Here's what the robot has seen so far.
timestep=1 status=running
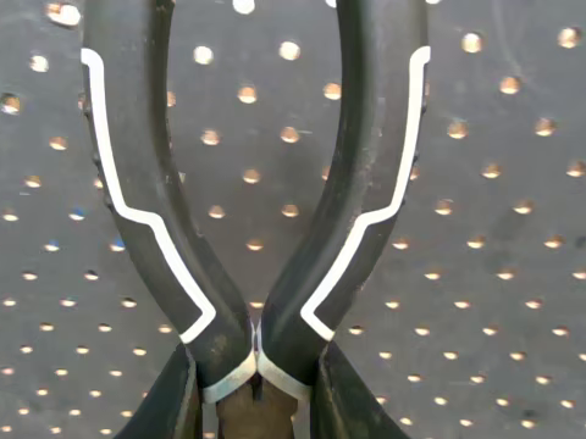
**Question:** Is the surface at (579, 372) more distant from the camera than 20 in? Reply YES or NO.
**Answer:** NO

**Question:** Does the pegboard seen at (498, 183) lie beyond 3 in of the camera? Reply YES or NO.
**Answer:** YES

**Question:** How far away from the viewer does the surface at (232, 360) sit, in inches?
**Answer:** 3.0 in or so.

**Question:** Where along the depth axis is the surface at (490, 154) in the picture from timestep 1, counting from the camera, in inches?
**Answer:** It's about 5.1 in away.

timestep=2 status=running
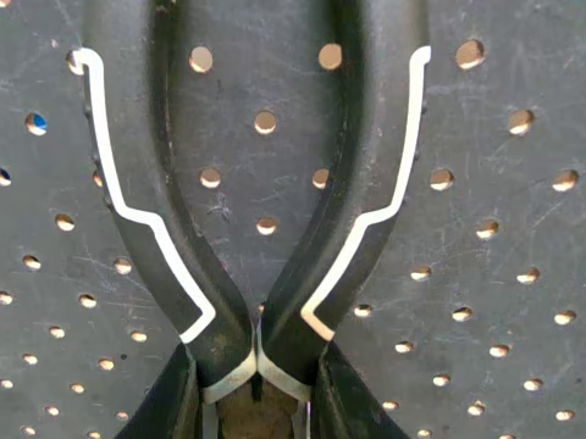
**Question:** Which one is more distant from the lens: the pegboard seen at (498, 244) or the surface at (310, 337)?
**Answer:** My answer is the pegboard seen at (498, 244).

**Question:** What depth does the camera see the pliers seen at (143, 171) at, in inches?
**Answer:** About 2.5 in from the camera.

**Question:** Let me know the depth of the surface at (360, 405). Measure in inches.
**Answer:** 2.8 in.

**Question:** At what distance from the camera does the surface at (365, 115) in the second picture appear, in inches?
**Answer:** I'd estimate 2.6 in.

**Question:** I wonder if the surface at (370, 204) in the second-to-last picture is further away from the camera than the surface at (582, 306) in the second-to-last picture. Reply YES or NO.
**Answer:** NO

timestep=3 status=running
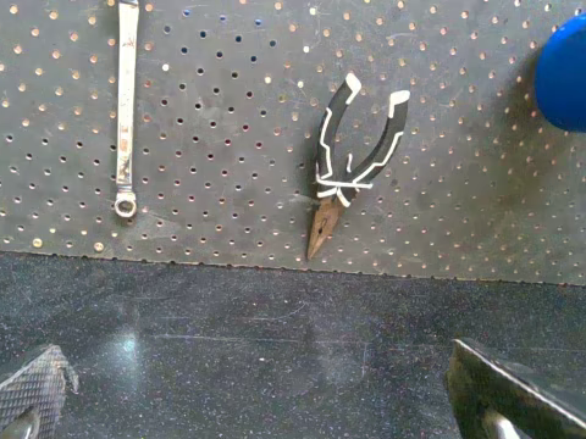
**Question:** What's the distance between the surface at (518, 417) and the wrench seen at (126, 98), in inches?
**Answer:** Somewhere around 11.5 in.

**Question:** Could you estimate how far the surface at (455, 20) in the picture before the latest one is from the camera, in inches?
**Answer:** 2.9 in.

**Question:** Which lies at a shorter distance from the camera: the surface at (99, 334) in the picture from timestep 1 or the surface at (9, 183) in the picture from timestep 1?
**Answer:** The surface at (9, 183) in the picture from timestep 1 is closer.

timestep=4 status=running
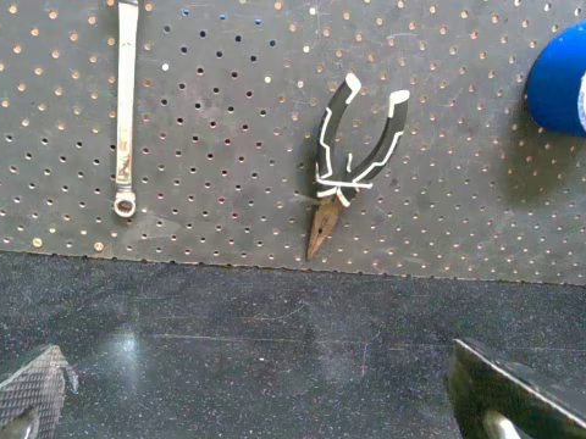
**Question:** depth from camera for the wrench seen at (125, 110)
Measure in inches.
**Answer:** About 11.2 in.

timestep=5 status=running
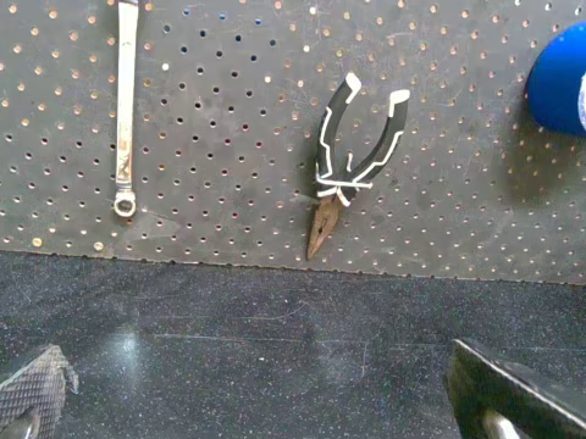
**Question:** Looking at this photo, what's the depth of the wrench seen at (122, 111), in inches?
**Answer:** It's roughly 11.2 in from the lens.

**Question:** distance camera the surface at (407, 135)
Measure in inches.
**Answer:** Approximately 13.7 in.

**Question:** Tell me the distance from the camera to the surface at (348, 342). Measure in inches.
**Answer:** Roughly 12.5 in from the viewpoint.

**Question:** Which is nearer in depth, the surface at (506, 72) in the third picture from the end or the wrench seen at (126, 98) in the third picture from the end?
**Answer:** Pretty sure it's the wrench seen at (126, 98) in the third picture from the end.

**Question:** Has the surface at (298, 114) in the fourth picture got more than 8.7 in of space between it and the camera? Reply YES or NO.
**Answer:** YES

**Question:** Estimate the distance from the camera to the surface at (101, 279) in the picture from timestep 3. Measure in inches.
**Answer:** 12.4 in.

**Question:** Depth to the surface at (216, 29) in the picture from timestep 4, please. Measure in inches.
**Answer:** It's 11.0 in away.

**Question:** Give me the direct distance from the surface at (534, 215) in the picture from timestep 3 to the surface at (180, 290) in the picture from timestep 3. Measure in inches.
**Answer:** approx 13.4 in

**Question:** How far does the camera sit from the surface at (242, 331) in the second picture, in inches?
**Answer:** Depth: 2.9 in.

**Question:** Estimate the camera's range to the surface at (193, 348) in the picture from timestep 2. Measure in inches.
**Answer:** 2.9 in from the camera.

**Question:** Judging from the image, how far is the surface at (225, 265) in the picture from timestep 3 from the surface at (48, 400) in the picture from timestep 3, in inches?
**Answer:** Just about 11.2 in.

